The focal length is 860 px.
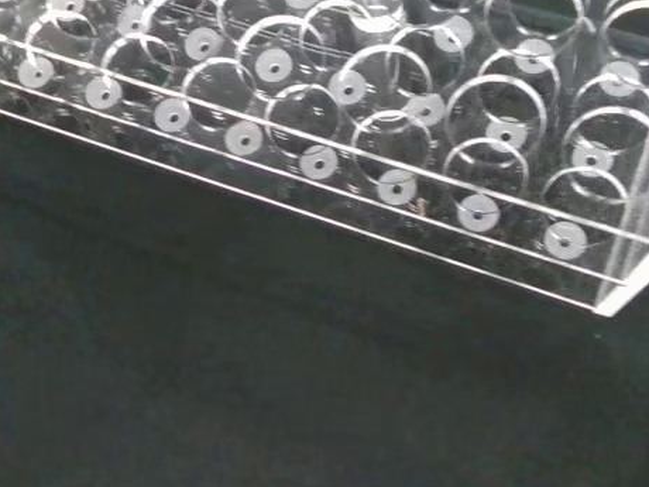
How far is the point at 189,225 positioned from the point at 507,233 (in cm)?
9.1

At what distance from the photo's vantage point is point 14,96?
268 mm

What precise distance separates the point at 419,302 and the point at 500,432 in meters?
0.040

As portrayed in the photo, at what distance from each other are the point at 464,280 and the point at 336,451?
0.058m

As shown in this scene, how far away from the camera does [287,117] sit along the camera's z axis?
0.793 feet

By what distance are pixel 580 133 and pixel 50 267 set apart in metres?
0.157

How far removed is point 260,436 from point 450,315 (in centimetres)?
6.2

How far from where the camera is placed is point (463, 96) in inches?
9.63

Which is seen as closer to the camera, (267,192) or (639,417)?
(639,417)

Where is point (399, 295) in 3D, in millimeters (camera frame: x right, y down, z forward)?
(21, 15, 240)

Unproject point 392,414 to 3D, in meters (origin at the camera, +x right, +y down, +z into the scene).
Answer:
(0.018, 0.046, 0.231)

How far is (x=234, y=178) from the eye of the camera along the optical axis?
25.3 cm

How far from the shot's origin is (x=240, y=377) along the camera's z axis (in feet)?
0.782

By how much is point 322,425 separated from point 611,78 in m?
0.124

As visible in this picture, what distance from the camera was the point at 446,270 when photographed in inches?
9.45

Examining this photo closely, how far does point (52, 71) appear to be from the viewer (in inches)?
10.50

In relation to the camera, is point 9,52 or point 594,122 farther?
point 9,52

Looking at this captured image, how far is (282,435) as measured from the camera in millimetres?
233

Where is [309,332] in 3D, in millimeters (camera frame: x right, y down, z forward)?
(-4, 25, 240)

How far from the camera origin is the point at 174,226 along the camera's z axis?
252 mm
